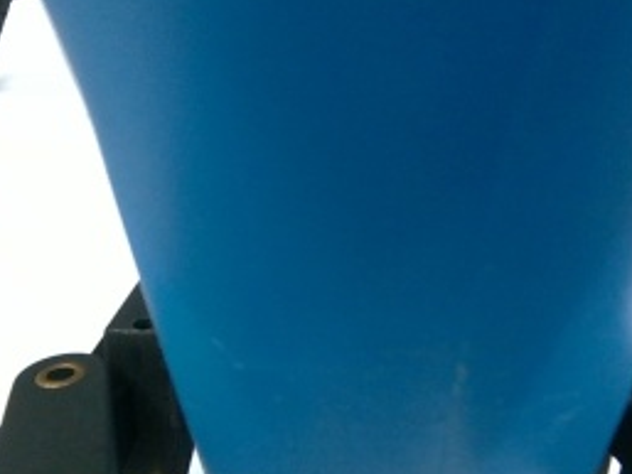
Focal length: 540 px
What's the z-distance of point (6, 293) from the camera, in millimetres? Approximately 215 mm.
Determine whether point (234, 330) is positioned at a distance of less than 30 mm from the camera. nope
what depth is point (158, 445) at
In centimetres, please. Looks like 8.0 cm.
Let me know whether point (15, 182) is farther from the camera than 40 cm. nope
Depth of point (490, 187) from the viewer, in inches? Roughly 1.6 in.
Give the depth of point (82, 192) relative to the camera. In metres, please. Its depth is about 0.269 m.
